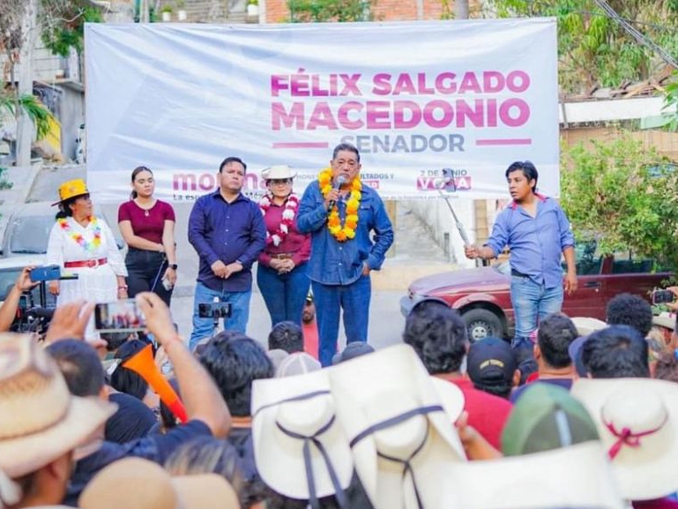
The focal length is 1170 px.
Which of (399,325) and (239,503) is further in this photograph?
(399,325)

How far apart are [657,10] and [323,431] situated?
22.0 metres

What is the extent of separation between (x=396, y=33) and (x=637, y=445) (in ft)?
26.3

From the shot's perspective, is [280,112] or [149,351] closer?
[149,351]

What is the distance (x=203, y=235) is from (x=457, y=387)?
5.89m

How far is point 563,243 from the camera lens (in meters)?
9.75

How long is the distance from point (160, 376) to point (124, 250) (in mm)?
10394

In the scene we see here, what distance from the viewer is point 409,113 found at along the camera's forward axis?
433 inches

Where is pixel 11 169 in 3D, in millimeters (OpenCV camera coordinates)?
(-8904, -2304, 31741)

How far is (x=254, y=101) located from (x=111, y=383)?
5.29 metres

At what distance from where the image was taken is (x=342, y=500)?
3.49 m

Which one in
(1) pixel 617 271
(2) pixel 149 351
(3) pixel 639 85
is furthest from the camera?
(3) pixel 639 85

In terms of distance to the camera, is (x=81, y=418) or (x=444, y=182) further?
(x=444, y=182)

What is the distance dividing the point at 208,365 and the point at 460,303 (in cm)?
1092

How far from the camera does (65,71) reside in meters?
40.8

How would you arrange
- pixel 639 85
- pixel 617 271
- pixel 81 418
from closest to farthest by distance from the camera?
1. pixel 81 418
2. pixel 617 271
3. pixel 639 85

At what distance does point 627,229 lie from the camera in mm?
14659

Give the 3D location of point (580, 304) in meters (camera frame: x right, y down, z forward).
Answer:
(3.09, 0.64, 15.05)

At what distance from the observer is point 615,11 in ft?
79.6

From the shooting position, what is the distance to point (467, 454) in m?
3.64

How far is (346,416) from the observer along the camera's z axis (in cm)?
325

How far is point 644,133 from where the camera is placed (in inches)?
890

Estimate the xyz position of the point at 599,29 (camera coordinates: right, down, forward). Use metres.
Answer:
(5.09, -4.38, 22.88)
